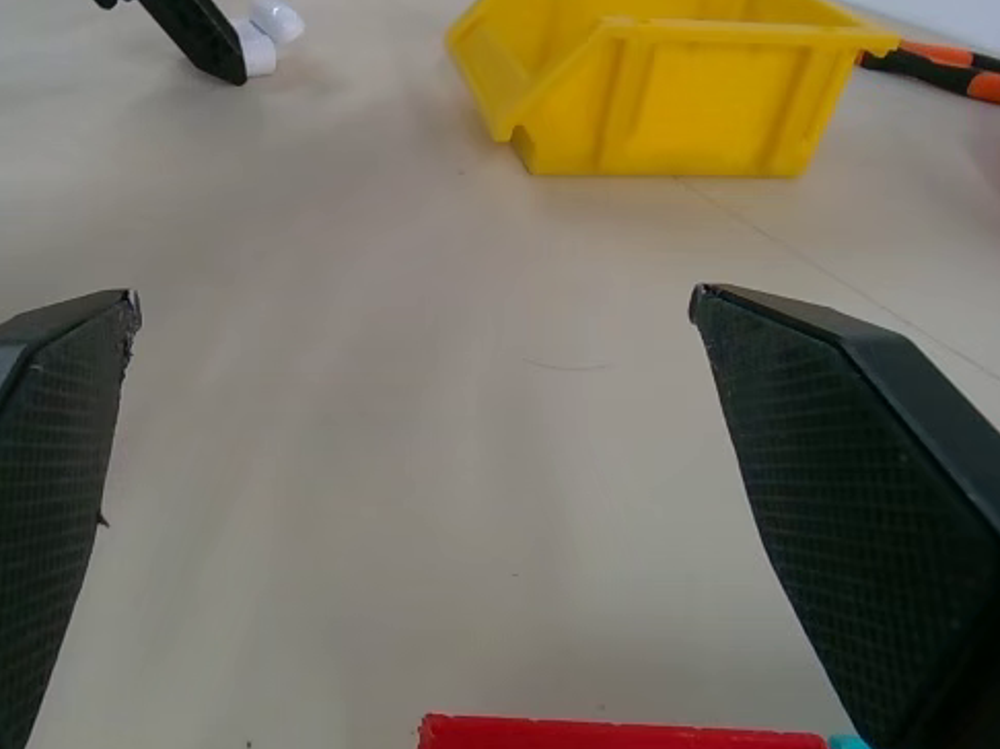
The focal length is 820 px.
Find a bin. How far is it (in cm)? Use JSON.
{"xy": [608, 66], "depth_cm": 35.6}
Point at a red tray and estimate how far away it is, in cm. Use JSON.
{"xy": [439, 731], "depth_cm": 14.1}
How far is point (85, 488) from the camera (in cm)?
8.3
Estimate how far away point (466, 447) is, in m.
0.239
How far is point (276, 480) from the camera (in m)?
0.224
